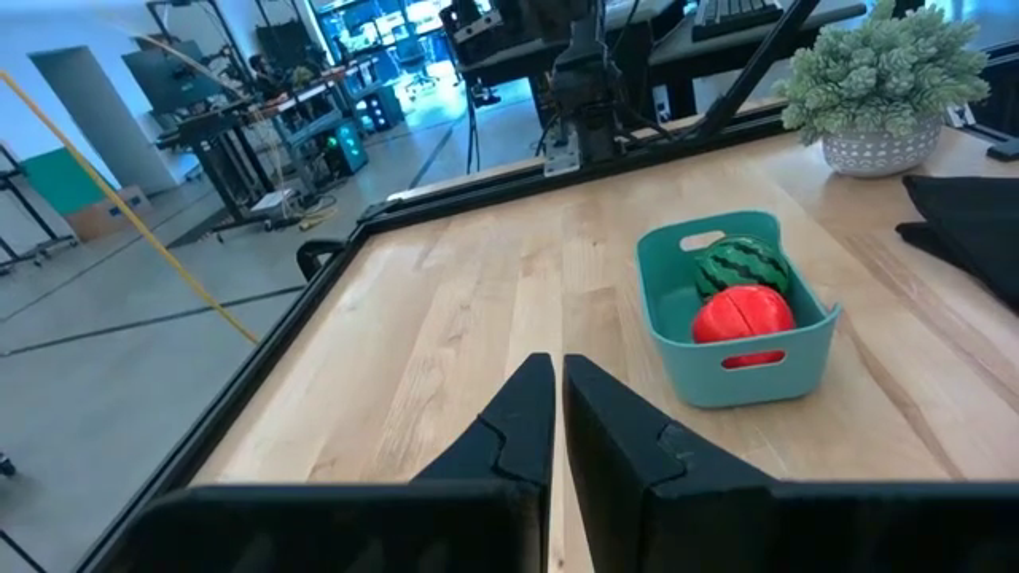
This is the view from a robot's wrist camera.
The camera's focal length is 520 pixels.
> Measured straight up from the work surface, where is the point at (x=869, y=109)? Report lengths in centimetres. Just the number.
7.5
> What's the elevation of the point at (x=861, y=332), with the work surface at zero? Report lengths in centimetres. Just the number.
0.0
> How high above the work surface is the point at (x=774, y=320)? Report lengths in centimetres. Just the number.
4.7
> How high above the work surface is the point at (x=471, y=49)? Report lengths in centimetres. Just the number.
20.8
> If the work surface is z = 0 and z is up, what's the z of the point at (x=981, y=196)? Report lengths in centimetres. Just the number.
2.8
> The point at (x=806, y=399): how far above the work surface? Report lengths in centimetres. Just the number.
0.0
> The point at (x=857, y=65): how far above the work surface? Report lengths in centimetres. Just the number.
11.1
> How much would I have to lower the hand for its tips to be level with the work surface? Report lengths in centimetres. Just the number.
17.7
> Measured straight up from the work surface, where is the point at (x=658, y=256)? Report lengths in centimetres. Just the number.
3.8
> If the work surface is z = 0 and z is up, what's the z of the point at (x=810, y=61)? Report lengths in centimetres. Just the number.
11.4
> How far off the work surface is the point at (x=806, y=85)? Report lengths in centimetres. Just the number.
9.7
